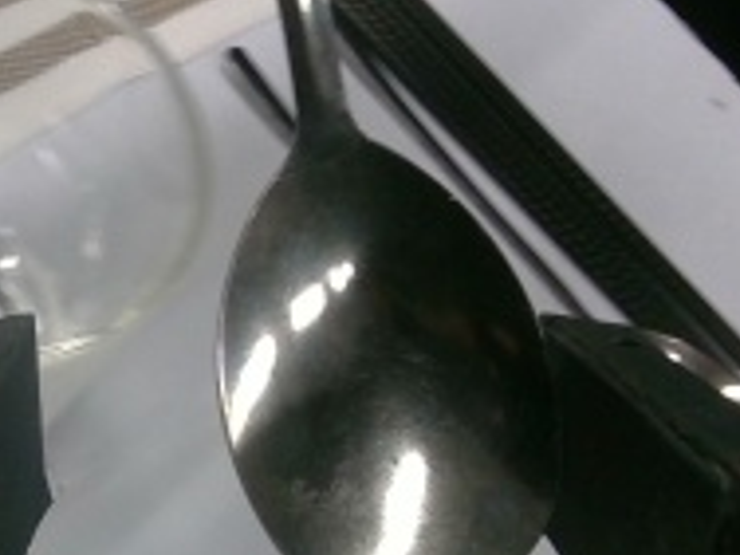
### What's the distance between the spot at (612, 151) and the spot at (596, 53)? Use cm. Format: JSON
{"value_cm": 5.1}

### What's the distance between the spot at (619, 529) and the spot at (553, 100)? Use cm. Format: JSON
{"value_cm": 26.8}

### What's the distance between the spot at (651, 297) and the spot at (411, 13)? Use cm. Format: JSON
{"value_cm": 12.7}

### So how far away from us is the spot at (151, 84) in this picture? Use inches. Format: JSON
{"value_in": 5.3}

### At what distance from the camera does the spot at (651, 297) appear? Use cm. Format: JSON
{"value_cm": 30.5}

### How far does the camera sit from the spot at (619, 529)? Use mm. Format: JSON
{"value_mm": 90}

